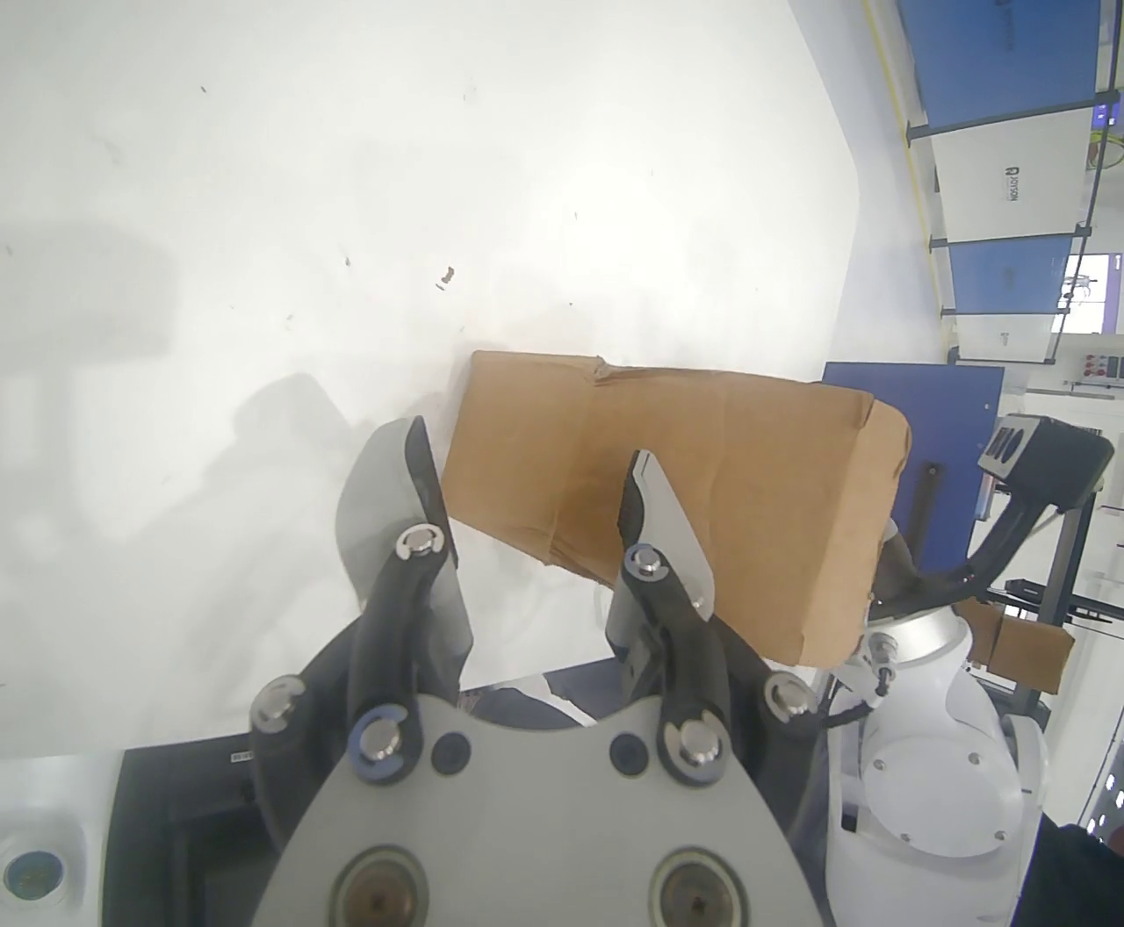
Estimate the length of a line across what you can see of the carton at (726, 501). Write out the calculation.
Real size ≈ 16.7 cm
Opposite edges: (454, 428), (879, 542)
Size in the image = √((879 − 454)² + (542 − 428)²) = 440 px
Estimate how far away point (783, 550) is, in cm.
12.2
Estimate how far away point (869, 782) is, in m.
0.220
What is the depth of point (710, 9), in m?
0.277
